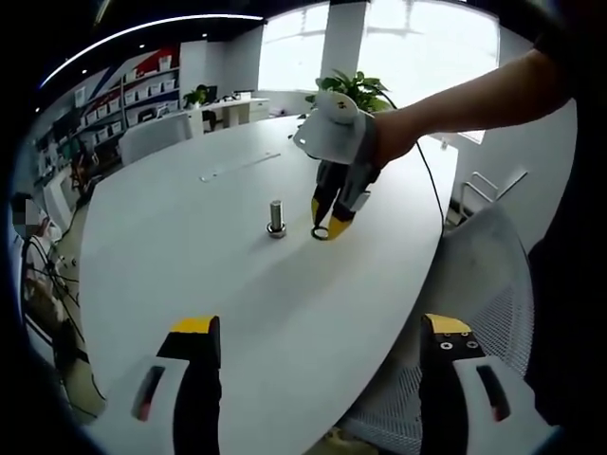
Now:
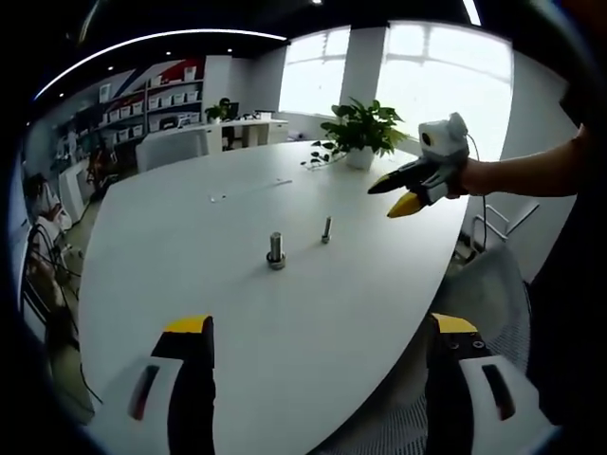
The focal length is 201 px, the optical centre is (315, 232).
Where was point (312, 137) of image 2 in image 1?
[295, 112]
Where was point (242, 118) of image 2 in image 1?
[221, 100]
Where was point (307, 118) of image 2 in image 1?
[288, 95]
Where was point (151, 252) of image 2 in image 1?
[147, 239]
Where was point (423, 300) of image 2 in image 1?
[424, 259]
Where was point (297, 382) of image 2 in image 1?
[314, 349]
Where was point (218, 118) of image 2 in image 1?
[197, 103]
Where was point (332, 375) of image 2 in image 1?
[348, 338]
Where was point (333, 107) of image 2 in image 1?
[317, 80]
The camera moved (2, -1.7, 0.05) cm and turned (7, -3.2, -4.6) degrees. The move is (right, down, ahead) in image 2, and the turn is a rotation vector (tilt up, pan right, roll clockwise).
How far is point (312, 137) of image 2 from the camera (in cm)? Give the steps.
Same point in image 1: (295, 112)
Lens distortion: too large to triangulate
Depth by eye ≈ 326.7 cm
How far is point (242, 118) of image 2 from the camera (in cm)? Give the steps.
Same point in image 1: (221, 100)
Lens distortion: too large to triangulate
Depth by eye ≈ 298.2 cm
